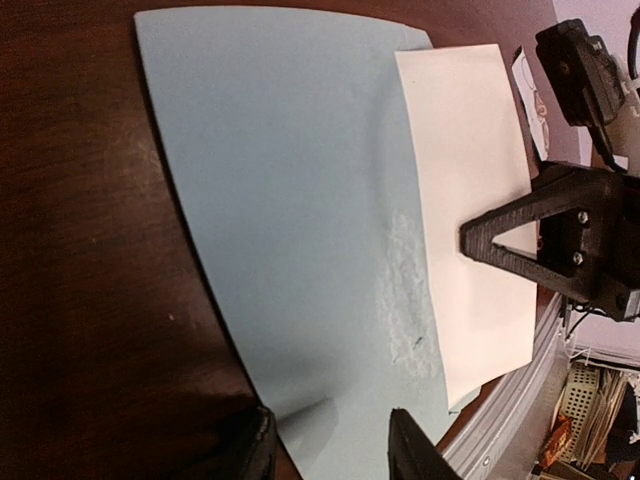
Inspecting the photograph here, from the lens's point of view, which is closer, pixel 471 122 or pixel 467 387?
pixel 471 122

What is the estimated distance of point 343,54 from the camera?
0.335 feet

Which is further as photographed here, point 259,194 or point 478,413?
point 478,413

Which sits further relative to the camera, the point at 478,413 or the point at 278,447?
the point at 478,413

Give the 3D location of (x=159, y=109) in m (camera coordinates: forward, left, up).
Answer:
(0.067, 0.039, 0.033)

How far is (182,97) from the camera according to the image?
7.0cm

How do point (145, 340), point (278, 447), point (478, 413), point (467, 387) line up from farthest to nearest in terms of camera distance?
1. point (478, 413)
2. point (467, 387)
3. point (278, 447)
4. point (145, 340)

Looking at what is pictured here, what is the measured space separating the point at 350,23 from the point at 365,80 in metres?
0.023

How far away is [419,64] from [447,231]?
76mm

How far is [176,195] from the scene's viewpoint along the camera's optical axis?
73mm

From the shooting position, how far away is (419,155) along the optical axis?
13.3cm

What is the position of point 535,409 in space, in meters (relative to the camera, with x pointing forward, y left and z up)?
(0.392, -0.303, -0.233)

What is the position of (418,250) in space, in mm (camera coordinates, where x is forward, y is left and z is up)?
(137, -37, 0)

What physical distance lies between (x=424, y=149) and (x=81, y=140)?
12.2cm

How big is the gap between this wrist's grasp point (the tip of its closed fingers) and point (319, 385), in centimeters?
1.6

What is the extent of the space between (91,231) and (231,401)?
0.192ft

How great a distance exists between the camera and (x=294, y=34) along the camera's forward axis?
0.291 feet

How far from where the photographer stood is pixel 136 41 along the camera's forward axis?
6.0 cm

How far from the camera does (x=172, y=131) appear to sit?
70 millimetres

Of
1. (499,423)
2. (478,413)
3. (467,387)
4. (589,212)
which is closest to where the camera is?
(589,212)

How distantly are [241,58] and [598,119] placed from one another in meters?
0.159

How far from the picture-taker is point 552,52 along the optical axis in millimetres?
125

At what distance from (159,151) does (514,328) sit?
19.1cm

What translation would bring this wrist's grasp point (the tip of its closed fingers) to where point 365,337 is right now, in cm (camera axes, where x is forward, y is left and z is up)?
(2.6, -1.2, 2.1)

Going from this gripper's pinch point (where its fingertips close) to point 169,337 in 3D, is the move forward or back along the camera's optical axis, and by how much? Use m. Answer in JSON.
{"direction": "back", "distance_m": 0.019}

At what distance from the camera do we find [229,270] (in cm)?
8.3

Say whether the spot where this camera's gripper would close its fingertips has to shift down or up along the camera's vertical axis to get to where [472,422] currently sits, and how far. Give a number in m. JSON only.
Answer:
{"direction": "down", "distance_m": 0.076}
